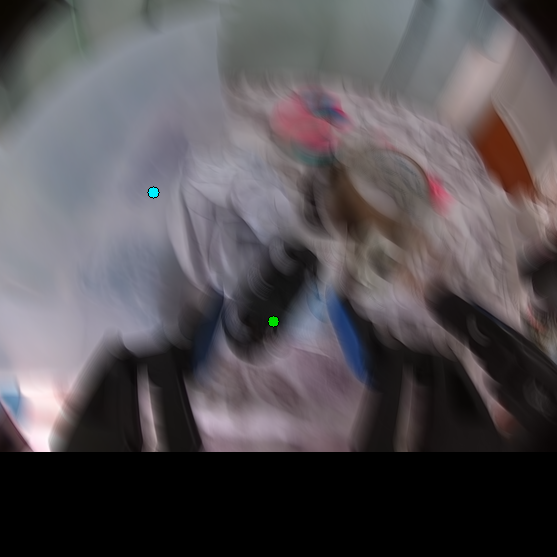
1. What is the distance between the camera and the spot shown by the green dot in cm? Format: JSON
{"value_cm": 11.2}
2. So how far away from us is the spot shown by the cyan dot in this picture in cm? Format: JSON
{"value_cm": 9.8}
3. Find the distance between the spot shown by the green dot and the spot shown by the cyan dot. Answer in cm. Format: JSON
{"value_cm": 9.6}
